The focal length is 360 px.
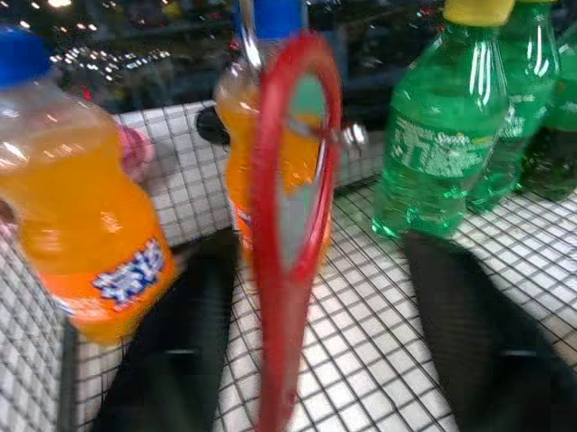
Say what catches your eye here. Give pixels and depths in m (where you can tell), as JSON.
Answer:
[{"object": "orange soda bottles", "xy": [82, 216], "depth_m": 0.159}, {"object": "red bottle opener", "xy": [288, 216]}]

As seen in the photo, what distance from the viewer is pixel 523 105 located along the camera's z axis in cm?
23.4

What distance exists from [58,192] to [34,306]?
0.12 m

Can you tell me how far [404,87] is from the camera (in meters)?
0.22

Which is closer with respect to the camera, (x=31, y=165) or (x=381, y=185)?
(x=31, y=165)

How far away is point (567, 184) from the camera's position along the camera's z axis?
29.8 cm

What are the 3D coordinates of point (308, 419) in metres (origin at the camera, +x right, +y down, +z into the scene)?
(0.010, 0.101, 0.176)

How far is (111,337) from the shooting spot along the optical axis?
7.91 inches

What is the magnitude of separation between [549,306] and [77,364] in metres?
0.28

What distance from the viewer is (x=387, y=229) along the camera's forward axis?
0.27 m

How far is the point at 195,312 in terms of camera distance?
2.68 inches

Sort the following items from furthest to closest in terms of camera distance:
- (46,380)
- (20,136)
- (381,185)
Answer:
1. (381,185)
2. (46,380)
3. (20,136)

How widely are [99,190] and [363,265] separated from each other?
17.1 centimetres

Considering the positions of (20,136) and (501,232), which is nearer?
(20,136)

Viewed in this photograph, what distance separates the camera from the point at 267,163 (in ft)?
0.20

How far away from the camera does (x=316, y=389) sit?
0.613 ft

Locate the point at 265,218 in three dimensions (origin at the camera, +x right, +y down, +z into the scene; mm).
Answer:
(-4, 0, 64)

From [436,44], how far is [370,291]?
0.15 metres
